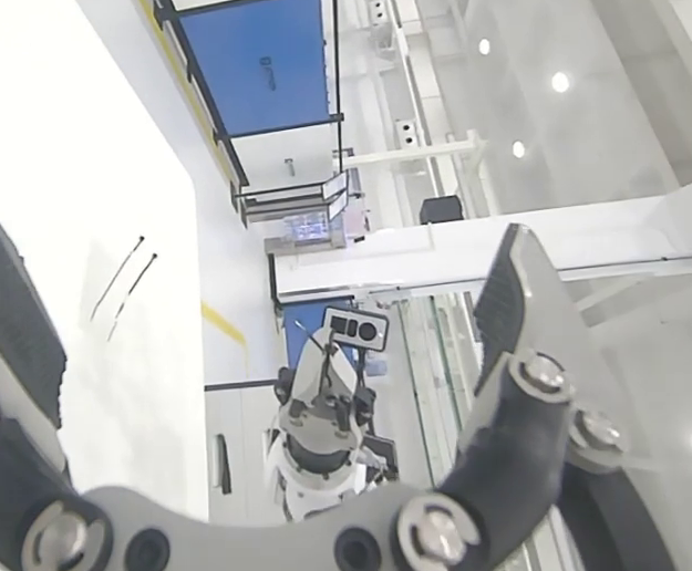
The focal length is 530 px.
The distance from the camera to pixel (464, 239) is 440.7 cm.
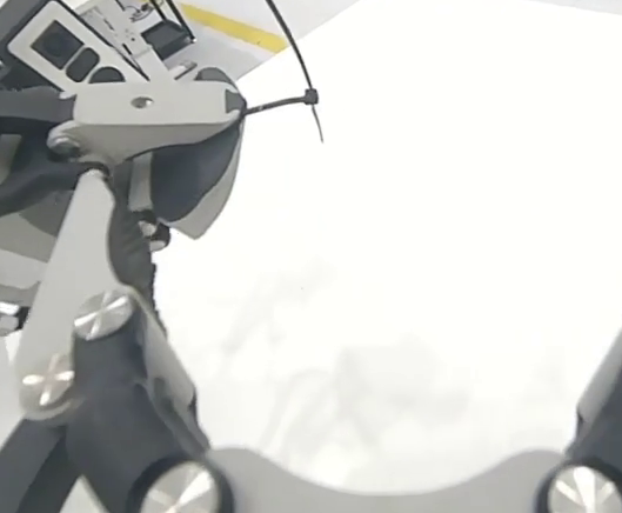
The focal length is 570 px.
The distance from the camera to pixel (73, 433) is 8.0 cm.
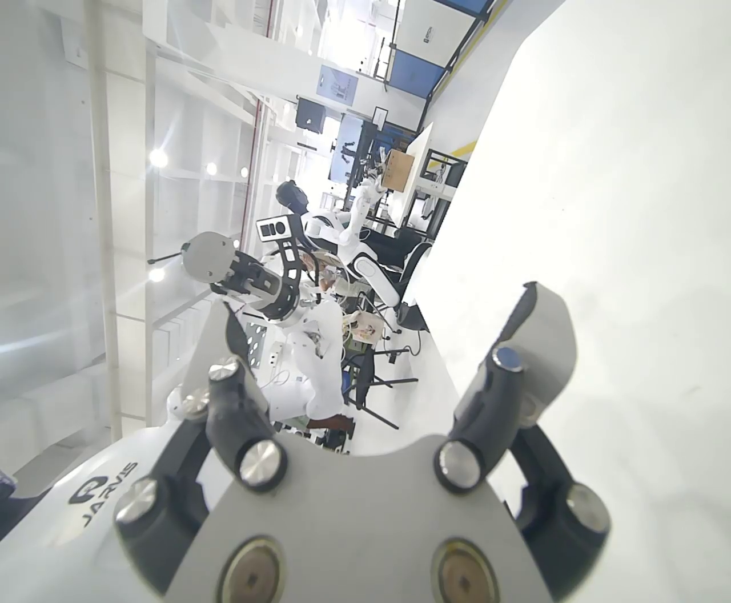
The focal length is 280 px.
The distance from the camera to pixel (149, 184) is 280.2 cm.
